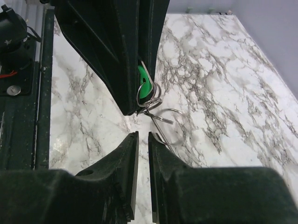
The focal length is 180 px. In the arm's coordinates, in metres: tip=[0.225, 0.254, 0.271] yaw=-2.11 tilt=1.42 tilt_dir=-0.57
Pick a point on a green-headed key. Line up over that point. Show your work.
Green-headed key: at (143, 86)
Going straight down, the gripper lands at: (125, 189)
Gap right in the picture ≈ -0.006 m, ignoring height (the point only appears right of the landing spot because of the viewpoint)
Gap up in the picture ≈ 0.016 m
Picture right, in the arm's axes = (cos(yaw), sin(yaw)) = (cos(-2.11), sin(-2.11)) = (-0.513, -0.858)
Picture up, in the arm's axes = (-sin(yaw), cos(yaw)) = (0.858, -0.513)
Move = gap right × picture right + gap up × picture up = -0.006 × (-0.513, -0.858) + 0.016 × (0.858, -0.513) = (0.017, -0.003) m
Target = tip + move = (0.225, 0.254) + (0.017, -0.003) = (0.242, 0.251) m
Distance to move = √(0.017² + (-0.003)²) = 0.017 m
Lined up to begin with (within 0.02 m)? 0.017 < 0.02, so yes
